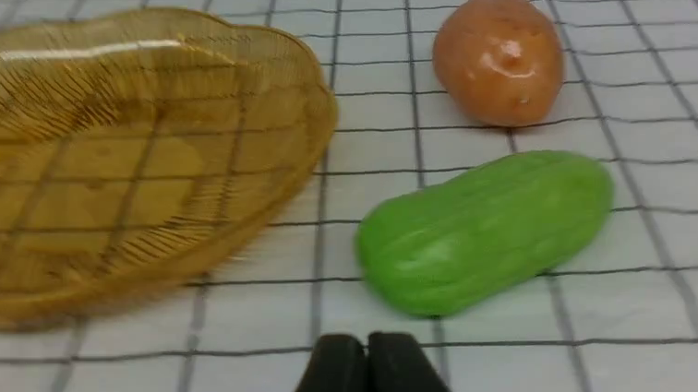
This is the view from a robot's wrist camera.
### To push the cucumber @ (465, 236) aside, should the gripper travel along the left or right part of the frame?
right

### Mirror this picture across its vertical midline: is the cucumber now left or right of centre?
left

